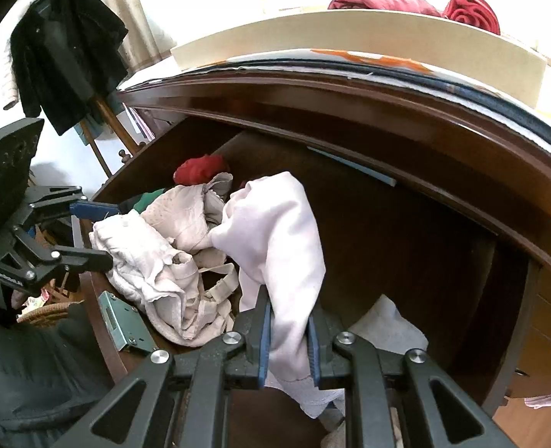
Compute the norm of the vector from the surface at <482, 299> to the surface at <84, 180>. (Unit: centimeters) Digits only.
195.1
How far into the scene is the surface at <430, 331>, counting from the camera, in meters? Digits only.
0.142
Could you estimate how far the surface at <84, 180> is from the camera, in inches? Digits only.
49.6
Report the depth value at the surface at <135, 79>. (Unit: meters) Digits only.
0.362
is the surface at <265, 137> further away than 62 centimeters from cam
no
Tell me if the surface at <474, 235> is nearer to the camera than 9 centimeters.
no
